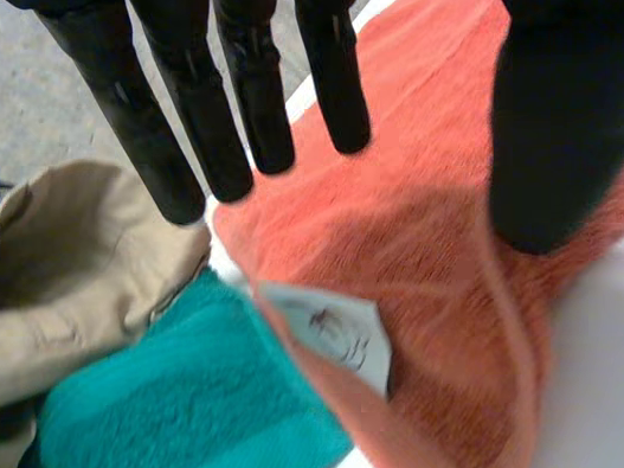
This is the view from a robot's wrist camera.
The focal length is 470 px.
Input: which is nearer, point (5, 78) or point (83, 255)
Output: Point (83, 255)
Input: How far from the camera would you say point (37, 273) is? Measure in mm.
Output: 251 mm
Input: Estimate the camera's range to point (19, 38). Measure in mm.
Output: 524 mm
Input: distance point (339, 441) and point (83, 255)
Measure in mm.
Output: 190 mm
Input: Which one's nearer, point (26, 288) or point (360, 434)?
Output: Point (360, 434)
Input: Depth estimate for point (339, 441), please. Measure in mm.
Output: 141 mm
